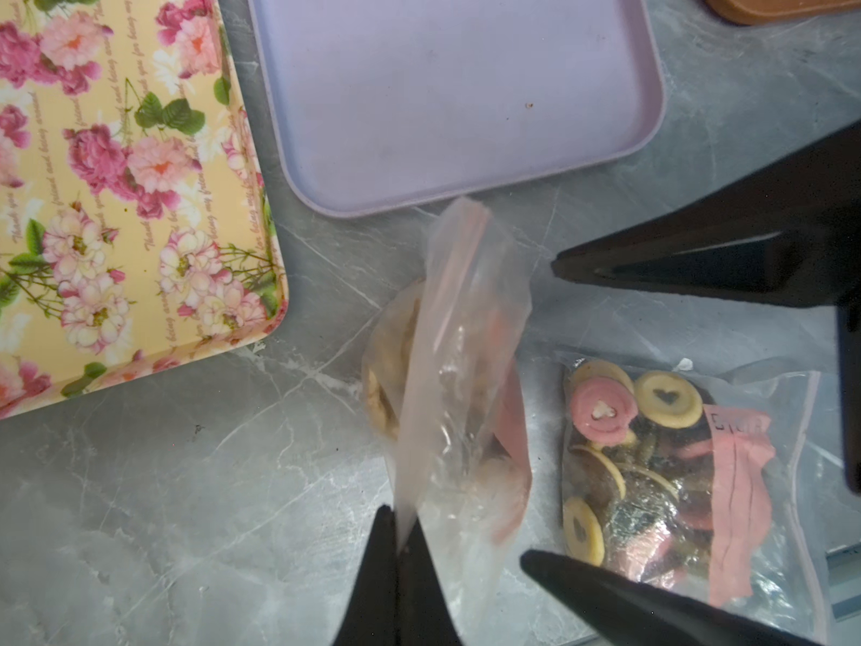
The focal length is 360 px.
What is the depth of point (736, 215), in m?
0.087
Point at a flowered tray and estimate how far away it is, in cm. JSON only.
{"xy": [86, 264], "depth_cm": 19.8}
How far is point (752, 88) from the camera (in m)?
0.225
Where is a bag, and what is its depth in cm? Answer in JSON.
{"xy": [681, 492], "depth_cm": 17.5}
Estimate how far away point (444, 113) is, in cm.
21.2
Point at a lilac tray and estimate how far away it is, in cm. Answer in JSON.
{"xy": [429, 99], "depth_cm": 21.2}
